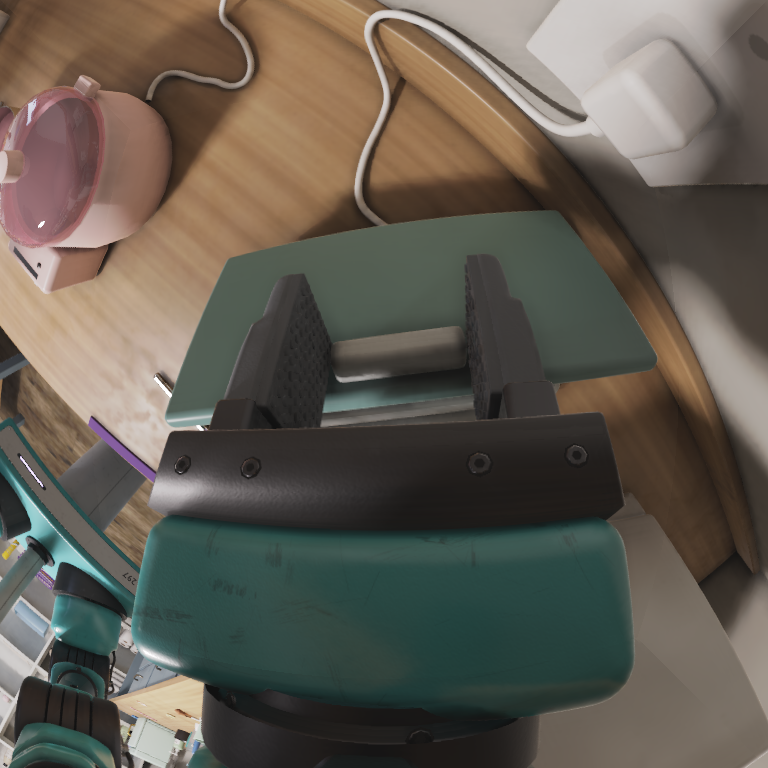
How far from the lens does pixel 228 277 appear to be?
208mm

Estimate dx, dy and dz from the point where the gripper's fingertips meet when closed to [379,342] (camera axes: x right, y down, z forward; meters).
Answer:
(-0.004, 0.012, 0.007)

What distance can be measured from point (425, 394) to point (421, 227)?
0.116 metres

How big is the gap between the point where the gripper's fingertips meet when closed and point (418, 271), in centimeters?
5.9

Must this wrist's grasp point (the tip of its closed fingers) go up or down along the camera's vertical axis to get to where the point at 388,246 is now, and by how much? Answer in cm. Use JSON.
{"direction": "up", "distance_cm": 4.8}

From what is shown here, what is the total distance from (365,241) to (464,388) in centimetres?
11.5

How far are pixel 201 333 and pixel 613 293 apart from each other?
20.7 cm

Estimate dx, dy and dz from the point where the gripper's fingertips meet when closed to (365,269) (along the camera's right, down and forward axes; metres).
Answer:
(-0.012, -0.031, 0.058)

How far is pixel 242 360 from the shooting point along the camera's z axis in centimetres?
9.7

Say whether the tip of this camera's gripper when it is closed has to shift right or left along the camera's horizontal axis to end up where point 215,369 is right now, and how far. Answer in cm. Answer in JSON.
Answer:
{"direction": "left", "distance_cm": 8.0}

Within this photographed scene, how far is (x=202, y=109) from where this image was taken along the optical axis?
9.25 inches

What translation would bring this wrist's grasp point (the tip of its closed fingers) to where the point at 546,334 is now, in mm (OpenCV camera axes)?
(63, 7, 14)

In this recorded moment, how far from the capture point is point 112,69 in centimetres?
20.7

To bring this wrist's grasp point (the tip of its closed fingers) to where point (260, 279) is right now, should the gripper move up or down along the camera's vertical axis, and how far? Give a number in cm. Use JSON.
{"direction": "up", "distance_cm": 3.2}

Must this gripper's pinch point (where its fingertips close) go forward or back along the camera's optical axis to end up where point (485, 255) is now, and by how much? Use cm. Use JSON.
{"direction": "back", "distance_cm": 2.2}

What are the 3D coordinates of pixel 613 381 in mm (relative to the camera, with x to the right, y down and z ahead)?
(223, -2, 318)

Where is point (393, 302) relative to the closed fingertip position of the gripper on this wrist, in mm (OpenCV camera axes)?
(2, -9, 39)

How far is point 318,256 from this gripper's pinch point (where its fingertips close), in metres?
0.095

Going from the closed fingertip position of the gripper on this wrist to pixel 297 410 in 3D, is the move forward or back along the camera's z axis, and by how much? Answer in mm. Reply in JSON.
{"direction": "back", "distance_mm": 22}

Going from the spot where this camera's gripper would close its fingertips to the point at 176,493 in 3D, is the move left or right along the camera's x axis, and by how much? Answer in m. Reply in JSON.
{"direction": "left", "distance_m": 0.046}
